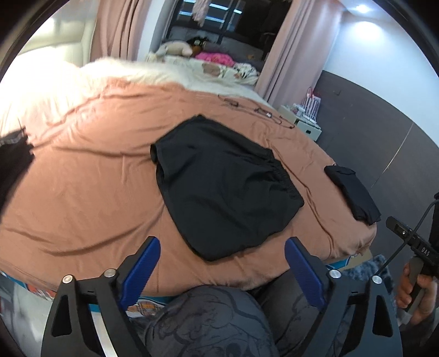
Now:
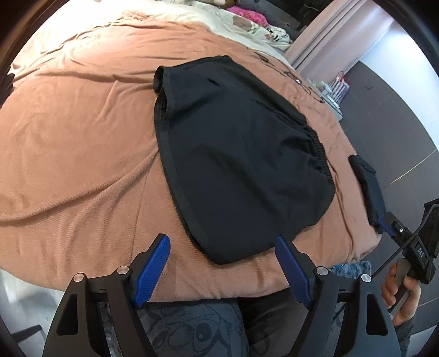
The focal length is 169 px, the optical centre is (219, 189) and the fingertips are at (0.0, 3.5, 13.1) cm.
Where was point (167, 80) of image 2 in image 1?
[160, 154]
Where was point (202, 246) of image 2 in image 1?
[198, 252]
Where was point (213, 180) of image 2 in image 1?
[200, 215]
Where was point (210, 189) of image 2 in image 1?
[198, 221]
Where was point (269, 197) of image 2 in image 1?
[239, 219]
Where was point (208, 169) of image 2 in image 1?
[196, 209]
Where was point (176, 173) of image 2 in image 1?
[177, 215]
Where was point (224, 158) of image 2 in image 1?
[205, 200]
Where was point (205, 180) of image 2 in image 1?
[195, 216]
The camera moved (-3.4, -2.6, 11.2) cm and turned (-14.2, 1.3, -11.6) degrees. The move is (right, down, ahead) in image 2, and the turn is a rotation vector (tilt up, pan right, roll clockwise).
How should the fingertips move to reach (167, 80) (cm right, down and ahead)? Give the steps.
Match in image 1: (160, 154)
Lens distortion: too large to triangulate
Estimated depth ≈ 19.3 cm
Right of the camera ≈ -7.3 cm
Down from the camera ≈ -15.4 cm
Offset = (right, down, depth) − fingertips = (-7.3, -15.4, 19.3) − (0.0, 3.5, 13.1) = (-7.3, -18.9, 6.2) cm
Would closing now pinch that exact spot? no
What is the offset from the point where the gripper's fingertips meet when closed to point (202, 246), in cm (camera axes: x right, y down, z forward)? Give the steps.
Match in image 1: (198, 252)
Lens distortion: small
Without the rotation = (198, 252) rotated by (14.2, -1.3, 11.6) degrees = (188, 202)
Parallax in y = 202 − 246 = -44 px
Pixels from centre = 202 − 189 = 13 px
Depth = (focal length × move down − pixels from centre × move ahead) ÷ parallax = (169 × (-2.6) − 13 × 11.2) ÷ (-44) = (-439.4 − 145.6) ÷ (-44) = -585 ÷ (-44) = 13.3 cm
Right of the camera ≈ -1.4 cm
Down from the camera ≈ 4.7 cm
Offset = (right, down, depth) − fingertips = (-1.4, 4.7, 13.3) − (0.0, 3.5, 13.1) = (-1.4, 1.2, 0.2) cm
Would closing now pinch that exact spot? maybe
